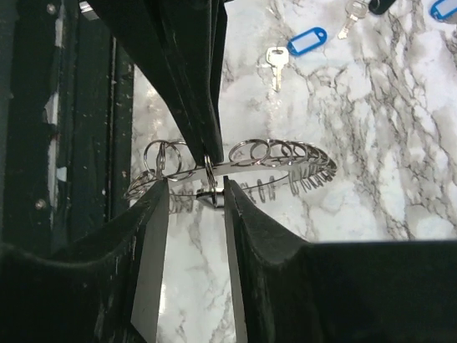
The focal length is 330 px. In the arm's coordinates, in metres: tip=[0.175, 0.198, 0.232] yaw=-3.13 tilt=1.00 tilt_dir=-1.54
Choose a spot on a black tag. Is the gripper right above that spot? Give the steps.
Black tag: at (383, 0)
Where the gripper would land: (212, 187)
Gap right in the image ~ 0.201 m
Gap up in the image ~ 0.211 m
Image right, in the arm's axes = (cos(yaw), sin(yaw)) = (cos(-3.13), sin(-3.13)) = (-1.000, -0.012)
Image up, in the arm's axes = (-sin(yaw), cos(yaw)) = (0.012, -1.000)
Move = gap right * image right + gap up * image up = 0.201 * (-1.000, -0.012) + 0.211 * (0.012, -1.000) = (-0.198, -0.213) m
Goal = tip + move = (0.175, 0.198) + (-0.198, -0.213) = (-0.023, -0.015) m
Distance to move = sqrt((-0.198)**2 + (-0.213)**2) = 0.291 m
Lined up (within 0.02 m)? 0.291 >= 0.02, so no
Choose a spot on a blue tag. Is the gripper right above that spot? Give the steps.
Blue tag: at (313, 38)
Where the gripper would land: (212, 187)
Gap right in the image ~ 0.120 m
Gap up in the image ~ 0.169 m
Image right, in the arm's axes = (cos(yaw), sin(yaw)) = (cos(-3.13), sin(-3.13)) = (-1.000, -0.012)
Image up, in the arm's axes = (-sin(yaw), cos(yaw)) = (0.012, -1.000)
Move = gap right * image right + gap up * image up = 0.120 * (-1.000, -0.012) + 0.169 * (0.012, -1.000) = (-0.118, -0.170) m
Goal = tip + move = (0.175, 0.198) + (-0.118, -0.170) = (0.057, 0.028) m
Distance to move = sqrt((-0.118)**2 + (-0.170)**2) = 0.207 m
Lined up (within 0.02 m)? 0.207 >= 0.02, so no
